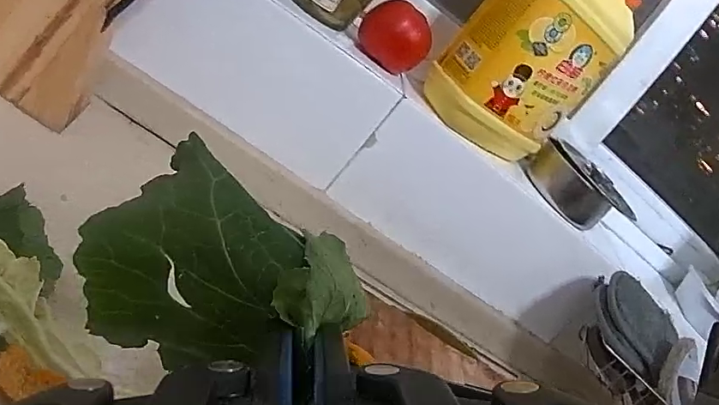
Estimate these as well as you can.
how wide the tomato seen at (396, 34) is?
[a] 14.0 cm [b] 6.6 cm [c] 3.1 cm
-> [b]
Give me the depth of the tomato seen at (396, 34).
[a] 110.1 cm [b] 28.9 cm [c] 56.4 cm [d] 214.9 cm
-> [c]
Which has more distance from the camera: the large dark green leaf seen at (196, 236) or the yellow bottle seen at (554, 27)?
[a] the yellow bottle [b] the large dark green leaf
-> [a]
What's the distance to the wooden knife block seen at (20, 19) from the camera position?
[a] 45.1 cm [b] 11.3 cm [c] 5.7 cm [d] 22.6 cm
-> [a]
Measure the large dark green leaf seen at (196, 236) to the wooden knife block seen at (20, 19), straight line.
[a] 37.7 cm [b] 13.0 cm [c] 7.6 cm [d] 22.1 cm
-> [a]
